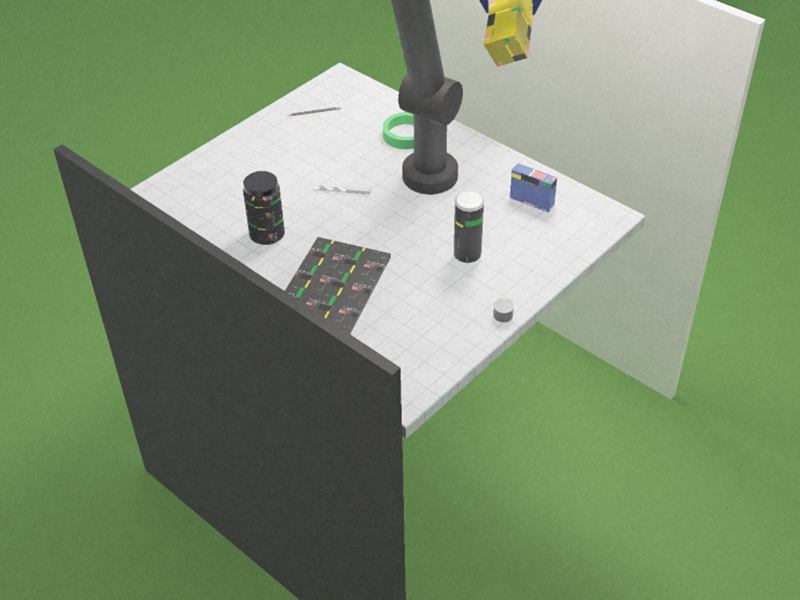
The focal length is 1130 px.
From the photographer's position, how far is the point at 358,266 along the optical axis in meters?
2.075

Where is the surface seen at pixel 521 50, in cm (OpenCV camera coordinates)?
(24.3, -49.9, 225.4)

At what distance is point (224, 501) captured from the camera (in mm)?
2493

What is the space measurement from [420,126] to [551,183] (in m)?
0.272

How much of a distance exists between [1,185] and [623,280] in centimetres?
200.4

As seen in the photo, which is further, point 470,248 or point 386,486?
point 470,248

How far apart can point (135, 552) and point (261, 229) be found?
940 mm

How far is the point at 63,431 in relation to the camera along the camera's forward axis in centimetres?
285.9

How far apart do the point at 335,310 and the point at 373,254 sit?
16.0cm

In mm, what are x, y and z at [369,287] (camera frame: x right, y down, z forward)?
(-55, -23, 2035)

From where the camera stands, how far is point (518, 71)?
2639 millimetres

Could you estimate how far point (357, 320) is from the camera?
198.9cm

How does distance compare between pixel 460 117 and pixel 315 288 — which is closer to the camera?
pixel 315 288

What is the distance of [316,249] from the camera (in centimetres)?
211.0

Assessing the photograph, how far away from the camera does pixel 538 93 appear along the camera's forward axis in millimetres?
2633

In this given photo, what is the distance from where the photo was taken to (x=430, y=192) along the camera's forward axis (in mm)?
2226

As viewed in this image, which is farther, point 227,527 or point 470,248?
point 227,527
